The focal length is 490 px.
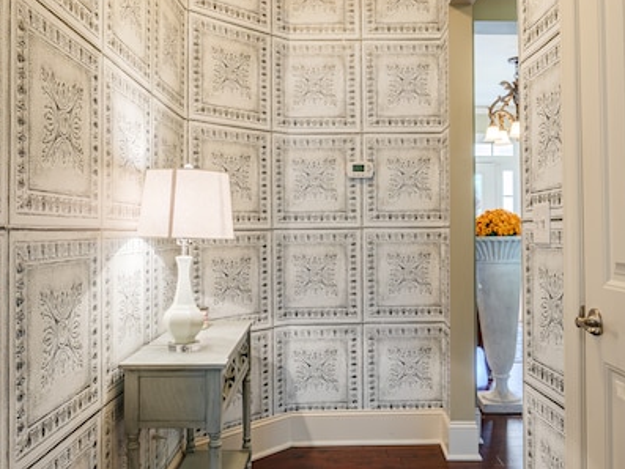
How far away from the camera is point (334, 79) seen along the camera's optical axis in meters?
2.89

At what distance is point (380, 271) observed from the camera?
2916mm

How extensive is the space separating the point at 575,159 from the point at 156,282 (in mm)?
1654

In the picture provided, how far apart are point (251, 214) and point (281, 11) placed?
1.22 m

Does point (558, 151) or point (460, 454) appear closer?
point (558, 151)

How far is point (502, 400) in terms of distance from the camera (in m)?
3.41

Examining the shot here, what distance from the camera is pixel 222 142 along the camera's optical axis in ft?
8.73

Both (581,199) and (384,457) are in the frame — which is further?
(384,457)

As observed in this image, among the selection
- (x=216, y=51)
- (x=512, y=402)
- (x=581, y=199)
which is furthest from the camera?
(x=512, y=402)

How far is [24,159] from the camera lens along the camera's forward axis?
1.14 metres

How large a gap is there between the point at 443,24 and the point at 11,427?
280 centimetres

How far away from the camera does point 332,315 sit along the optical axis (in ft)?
9.57

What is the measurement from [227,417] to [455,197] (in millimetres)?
1728

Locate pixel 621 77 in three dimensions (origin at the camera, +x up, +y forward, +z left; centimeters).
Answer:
(36, 107, -70)

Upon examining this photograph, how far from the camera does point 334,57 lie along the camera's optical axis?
289 cm

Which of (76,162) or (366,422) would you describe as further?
(366,422)

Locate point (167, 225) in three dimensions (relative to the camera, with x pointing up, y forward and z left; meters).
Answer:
(0.03, 1.75, 0.50)

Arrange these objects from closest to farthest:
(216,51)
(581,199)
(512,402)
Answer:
(581,199) < (216,51) < (512,402)

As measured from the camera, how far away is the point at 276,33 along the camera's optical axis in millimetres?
2854

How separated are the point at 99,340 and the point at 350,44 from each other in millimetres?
2154

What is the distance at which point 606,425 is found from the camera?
115cm

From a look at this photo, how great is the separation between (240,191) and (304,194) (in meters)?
0.39

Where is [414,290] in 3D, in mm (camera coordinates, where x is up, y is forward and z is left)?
(-329, 2920, -611)
